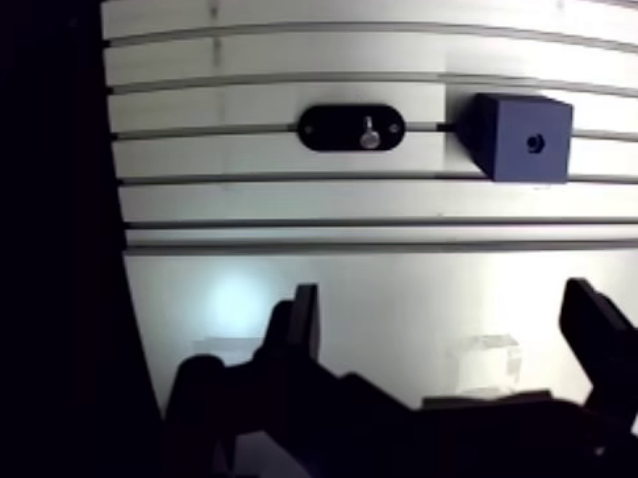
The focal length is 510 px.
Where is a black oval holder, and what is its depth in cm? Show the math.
Position in the image: (329, 127)
Edge pixels: (295, 127), (405, 127)
Size in pixels = 405 − 295 = 110 px
True size ≈ 10.7 cm
Distance from the camera = focal length × true size ÷ size in pixels = 510 × 10.7 ÷ 110 = 49.6 cm
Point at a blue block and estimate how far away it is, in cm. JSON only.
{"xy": [511, 120], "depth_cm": 42.1}
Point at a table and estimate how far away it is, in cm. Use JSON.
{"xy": [457, 200], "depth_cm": 52.1}
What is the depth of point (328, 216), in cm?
52.4
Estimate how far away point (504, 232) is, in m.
0.537
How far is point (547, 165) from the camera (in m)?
0.436
